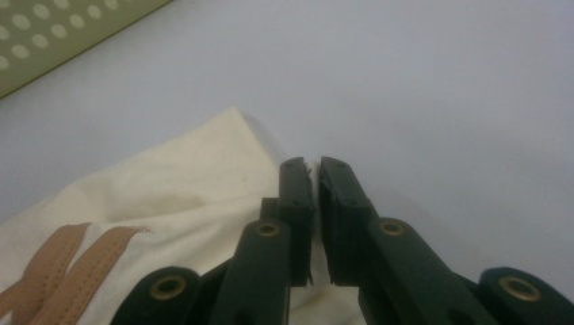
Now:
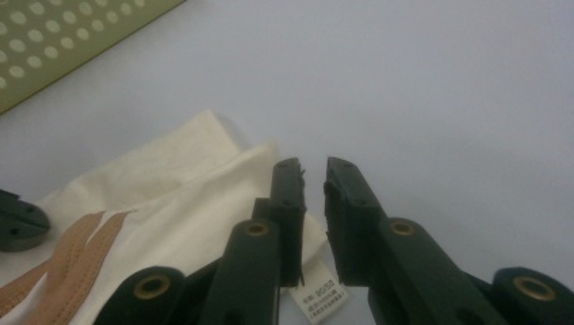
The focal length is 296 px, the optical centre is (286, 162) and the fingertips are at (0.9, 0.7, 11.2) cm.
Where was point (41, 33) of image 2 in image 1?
[27, 18]
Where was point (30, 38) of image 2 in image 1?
[15, 24]
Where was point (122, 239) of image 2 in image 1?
[126, 264]
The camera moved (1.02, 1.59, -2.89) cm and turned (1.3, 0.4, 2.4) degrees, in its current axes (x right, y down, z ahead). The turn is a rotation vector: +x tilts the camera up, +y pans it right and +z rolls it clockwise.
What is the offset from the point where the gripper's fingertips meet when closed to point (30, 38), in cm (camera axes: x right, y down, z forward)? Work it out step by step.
In image 1: (15, 24)
Lens distortion: small
Without the rotation = (15, 24) rotated by (-1.3, -0.4, -2.4) degrees = (8, 43)
Shift in x = 8 - 30 = -22 px
Pixels from centre = 8 - 286 = -278 px
Depth = (focal length × move right - pixels from centre × move ahead) / shift = (296 × 1.02 - (-278) × (-2.89)) / (-22) = (301.92 - 803.42) / (-22) = -501.5 / (-22) = 22.8 cm
Right of the camera ≈ -20.0 cm
Down from the camera ≈ -9.7 cm
From the fingertips = (right, down, depth) - fingertips = (-20.0, -9.7, 22.8) - (0.9, 0.7, 11.2) = (-20.9, -10.4, 11.6) cm
Would the fingertips close on that exact spot? no
